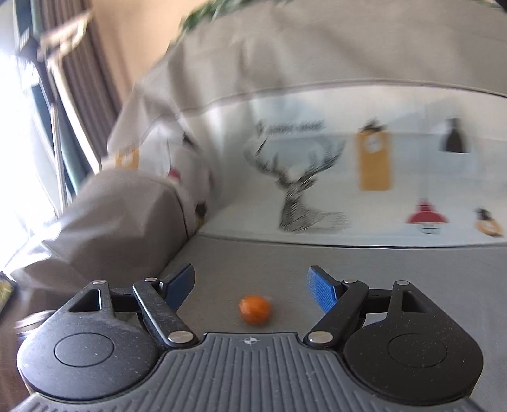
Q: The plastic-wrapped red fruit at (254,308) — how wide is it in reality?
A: Close to 3.9 cm.
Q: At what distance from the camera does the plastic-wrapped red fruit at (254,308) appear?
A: It's about 27.8 cm away.
